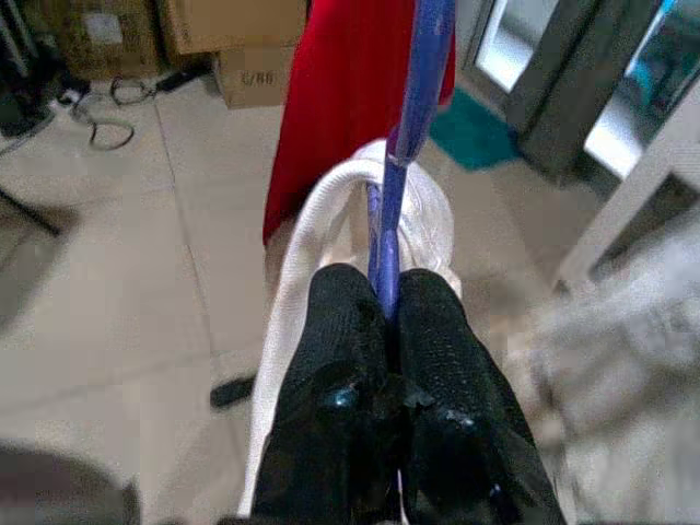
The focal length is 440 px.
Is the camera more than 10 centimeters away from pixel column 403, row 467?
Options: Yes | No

No

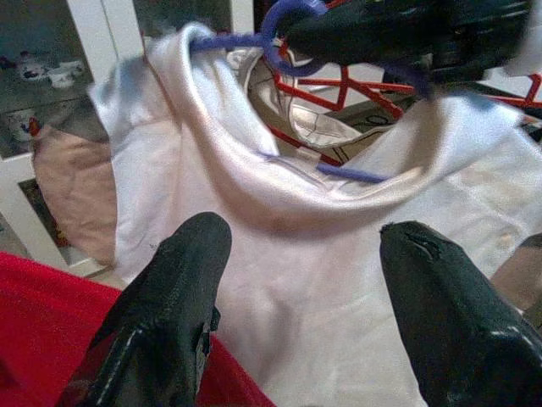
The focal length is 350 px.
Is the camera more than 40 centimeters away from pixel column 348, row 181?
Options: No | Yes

No

